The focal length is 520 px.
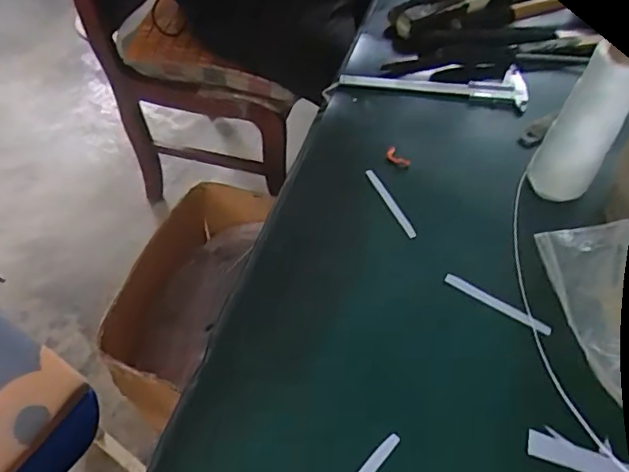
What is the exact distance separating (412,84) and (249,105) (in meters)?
0.512

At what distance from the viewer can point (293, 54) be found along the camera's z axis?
113.4 cm

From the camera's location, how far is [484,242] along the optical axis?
1.615ft

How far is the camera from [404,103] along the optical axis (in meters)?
0.624

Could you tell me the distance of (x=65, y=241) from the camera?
4.695 ft

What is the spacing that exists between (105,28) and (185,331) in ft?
2.124

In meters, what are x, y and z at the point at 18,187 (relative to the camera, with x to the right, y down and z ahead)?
(-0.942, -0.154, 1.668)

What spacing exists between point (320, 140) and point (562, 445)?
14.84 inches

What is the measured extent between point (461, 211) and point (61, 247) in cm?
122.3

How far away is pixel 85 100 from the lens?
1712mm

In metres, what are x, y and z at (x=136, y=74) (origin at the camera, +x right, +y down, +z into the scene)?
(-0.384, -0.349, 1.132)

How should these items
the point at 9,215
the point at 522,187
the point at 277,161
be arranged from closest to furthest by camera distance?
the point at 522,187
the point at 277,161
the point at 9,215

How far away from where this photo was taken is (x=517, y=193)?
52.6 cm

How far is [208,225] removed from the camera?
40.49 inches

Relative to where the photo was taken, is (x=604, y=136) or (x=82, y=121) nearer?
(x=604, y=136)

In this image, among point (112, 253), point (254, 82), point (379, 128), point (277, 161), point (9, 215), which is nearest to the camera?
point (379, 128)

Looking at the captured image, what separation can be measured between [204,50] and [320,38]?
226 millimetres

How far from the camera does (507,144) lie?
58.2 cm

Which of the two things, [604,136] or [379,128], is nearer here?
[604,136]

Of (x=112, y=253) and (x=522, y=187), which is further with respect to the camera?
(x=112, y=253)

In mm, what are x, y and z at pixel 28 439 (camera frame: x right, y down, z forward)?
(-371, 264, 680)

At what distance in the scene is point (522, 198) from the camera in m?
0.531

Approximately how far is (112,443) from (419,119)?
3.089 feet
